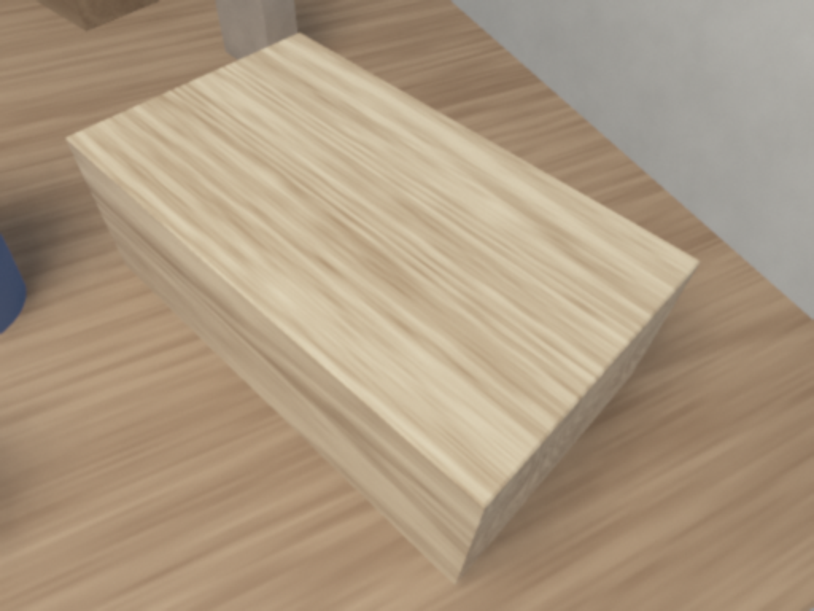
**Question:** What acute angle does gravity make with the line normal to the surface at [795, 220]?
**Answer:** 90 deg

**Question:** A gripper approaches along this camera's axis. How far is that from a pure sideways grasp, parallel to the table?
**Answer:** 52 deg

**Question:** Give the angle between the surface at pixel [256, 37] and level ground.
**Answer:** 90 deg

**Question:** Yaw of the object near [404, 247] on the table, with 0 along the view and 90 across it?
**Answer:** 50 deg

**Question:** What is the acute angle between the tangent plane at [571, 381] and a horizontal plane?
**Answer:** 0 deg

